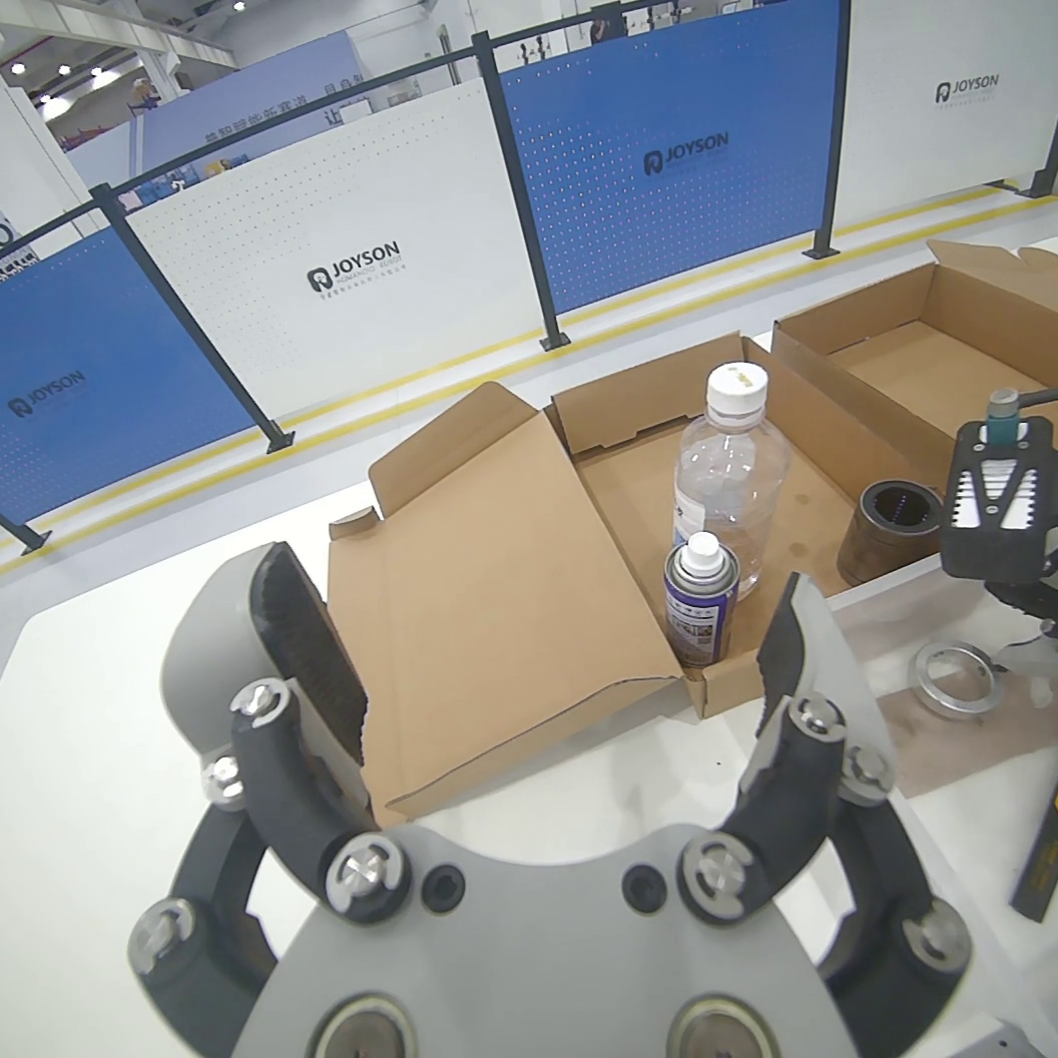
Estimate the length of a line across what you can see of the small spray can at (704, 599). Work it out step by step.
Physical span ≈ 4.0 cm
Opposite edges: (666, 599), (735, 599)
Span in the image = 735 − 666 = 69 px
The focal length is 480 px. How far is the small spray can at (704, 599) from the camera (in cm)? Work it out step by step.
Distance from the camera = focal length × physical span / span in the image = 480 × 4.0 / 69 = 27.8 cm
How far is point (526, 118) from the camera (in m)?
1.783
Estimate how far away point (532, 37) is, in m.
1.703
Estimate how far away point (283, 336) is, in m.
2.106
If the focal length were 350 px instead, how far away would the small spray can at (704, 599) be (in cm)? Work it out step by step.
Distance from the camera = focal length × physical span / span in the image = 350 × 4.0 / 69 = 20.3 cm
